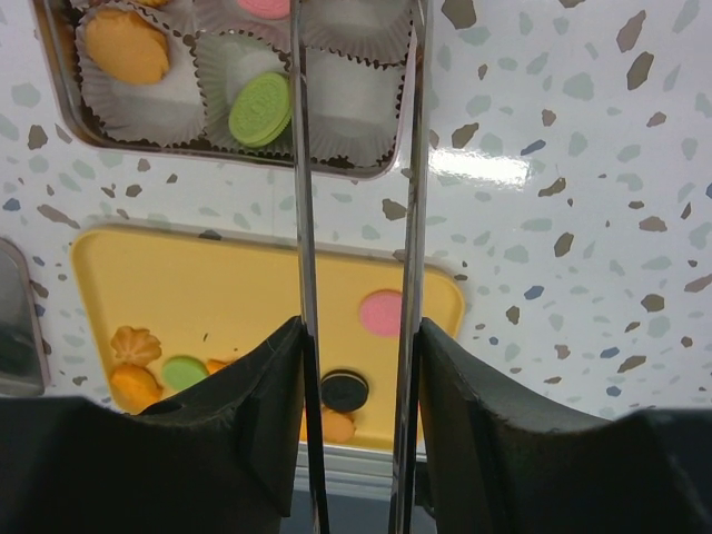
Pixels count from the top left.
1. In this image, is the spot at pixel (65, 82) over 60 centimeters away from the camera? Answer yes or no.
no
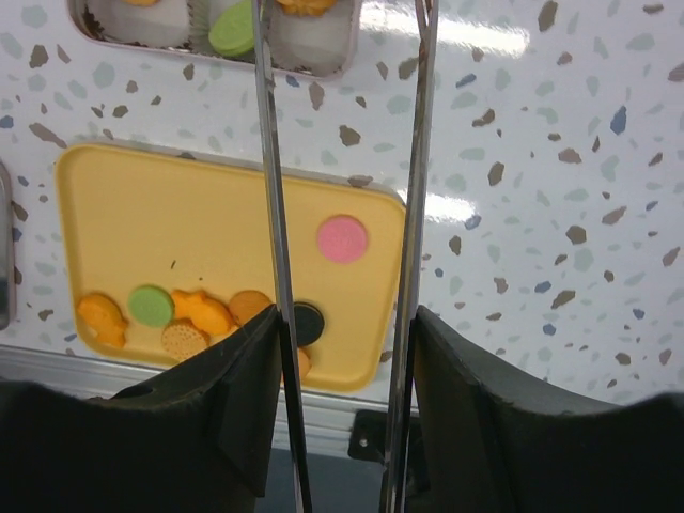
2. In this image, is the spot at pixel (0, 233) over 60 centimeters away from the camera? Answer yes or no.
no
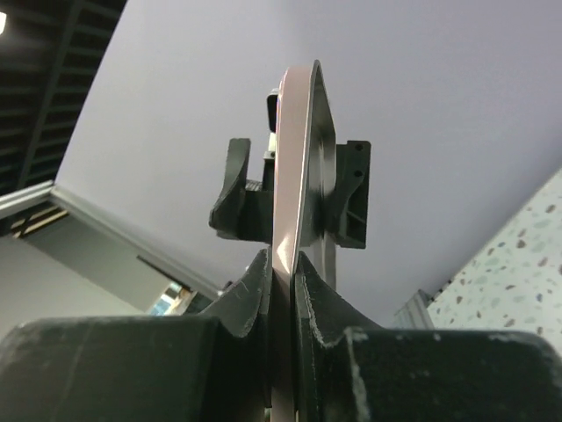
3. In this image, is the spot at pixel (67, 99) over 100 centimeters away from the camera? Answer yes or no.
yes
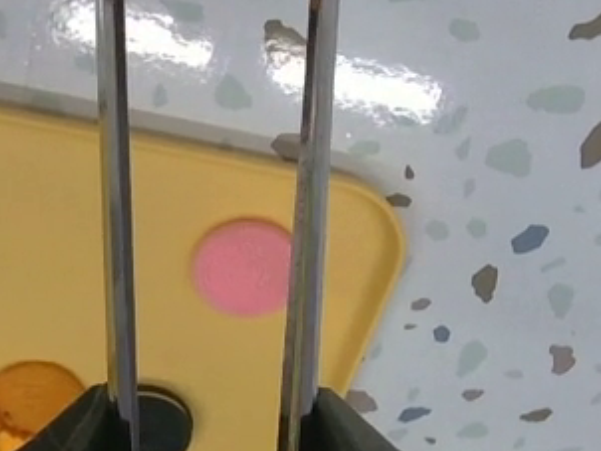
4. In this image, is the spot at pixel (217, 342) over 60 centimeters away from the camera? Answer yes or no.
no
